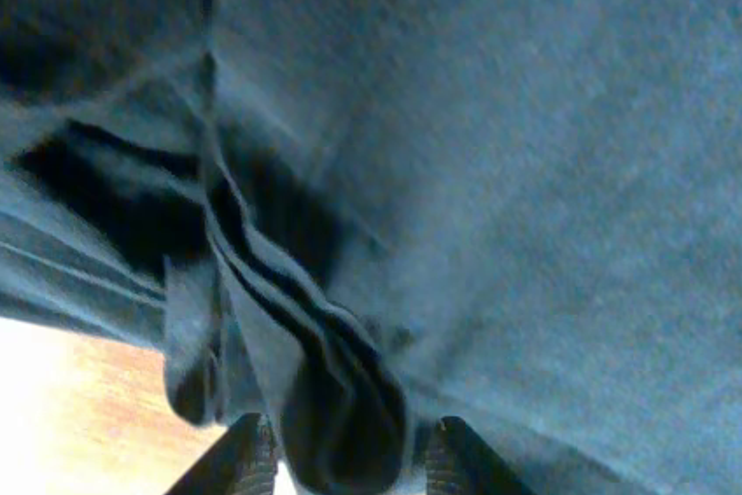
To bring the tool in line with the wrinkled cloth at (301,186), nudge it left.
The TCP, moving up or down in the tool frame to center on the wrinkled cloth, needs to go three centimetres up.
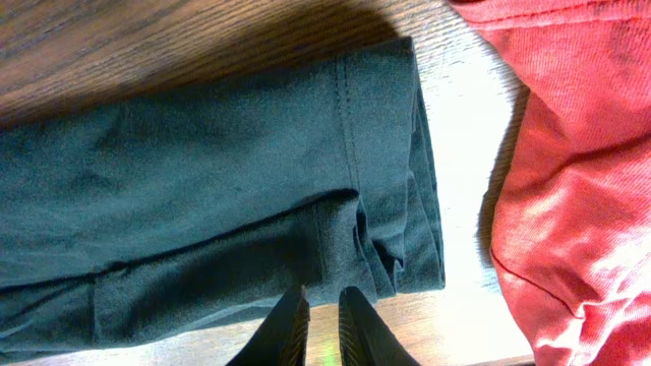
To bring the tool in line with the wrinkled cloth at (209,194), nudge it left.
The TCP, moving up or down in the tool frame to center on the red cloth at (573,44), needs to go seven centimetres up.
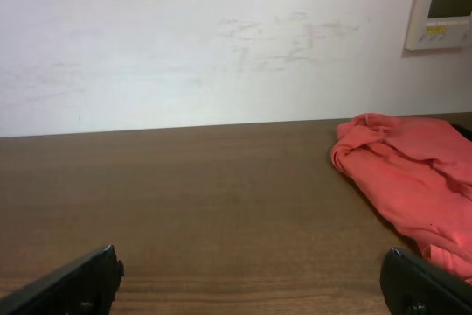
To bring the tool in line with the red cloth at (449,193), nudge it right.
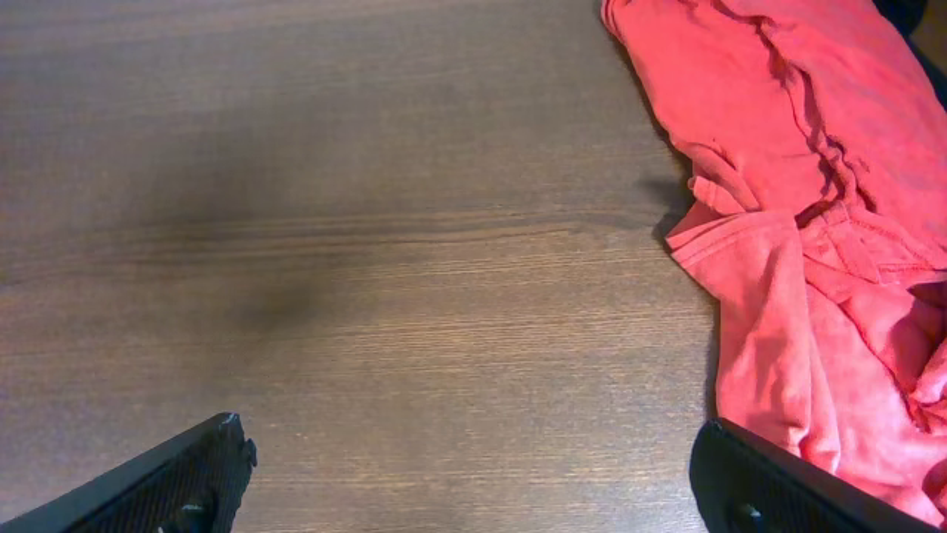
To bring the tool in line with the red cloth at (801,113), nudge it right.
